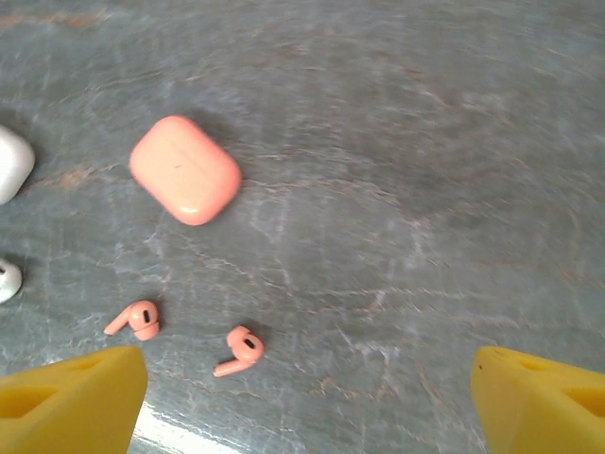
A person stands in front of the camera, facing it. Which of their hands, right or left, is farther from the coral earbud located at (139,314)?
left
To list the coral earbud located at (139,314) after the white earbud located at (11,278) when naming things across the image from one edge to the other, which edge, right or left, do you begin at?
left
